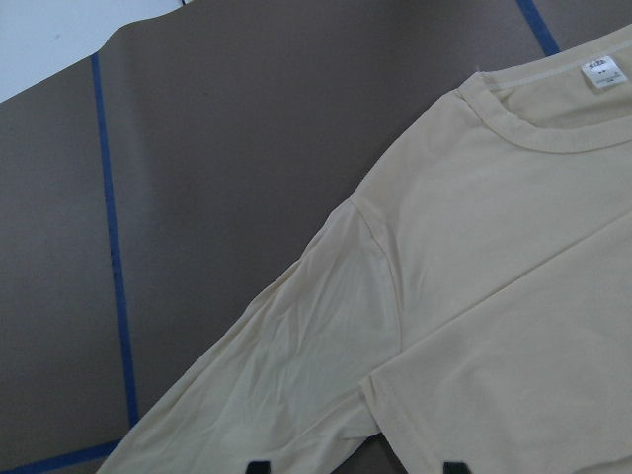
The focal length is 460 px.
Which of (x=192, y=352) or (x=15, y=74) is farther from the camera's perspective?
(x=15, y=74)

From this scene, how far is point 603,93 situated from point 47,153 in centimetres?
51.3

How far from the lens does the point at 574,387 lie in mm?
275

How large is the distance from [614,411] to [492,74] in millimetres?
243

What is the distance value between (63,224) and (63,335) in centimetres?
10.9

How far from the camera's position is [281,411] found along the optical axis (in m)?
0.331

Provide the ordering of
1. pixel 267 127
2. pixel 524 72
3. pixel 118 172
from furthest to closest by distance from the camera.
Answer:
pixel 118 172 > pixel 267 127 > pixel 524 72

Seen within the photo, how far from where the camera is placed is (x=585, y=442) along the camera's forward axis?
26.6 centimetres

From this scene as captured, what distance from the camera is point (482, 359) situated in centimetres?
29.6

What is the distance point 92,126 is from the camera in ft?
1.550

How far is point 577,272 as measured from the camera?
0.291 m

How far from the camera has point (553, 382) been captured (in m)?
0.280

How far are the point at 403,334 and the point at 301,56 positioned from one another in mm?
257

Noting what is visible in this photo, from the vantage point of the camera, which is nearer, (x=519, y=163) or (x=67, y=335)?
(x=519, y=163)

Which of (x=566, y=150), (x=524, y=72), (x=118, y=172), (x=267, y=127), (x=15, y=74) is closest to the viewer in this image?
(x=566, y=150)

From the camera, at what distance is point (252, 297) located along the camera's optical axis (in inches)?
14.35

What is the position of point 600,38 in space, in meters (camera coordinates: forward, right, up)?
(0.328, 0.205, 0.143)

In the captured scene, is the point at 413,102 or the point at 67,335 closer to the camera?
the point at 413,102

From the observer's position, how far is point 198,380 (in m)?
0.357

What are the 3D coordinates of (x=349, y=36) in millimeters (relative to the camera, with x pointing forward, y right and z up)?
(398, 28, 174)

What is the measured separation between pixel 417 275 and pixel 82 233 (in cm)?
32.0

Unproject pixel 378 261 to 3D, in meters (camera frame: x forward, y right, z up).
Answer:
(0.335, 0.045, -0.019)

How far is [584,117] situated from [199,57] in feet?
1.119
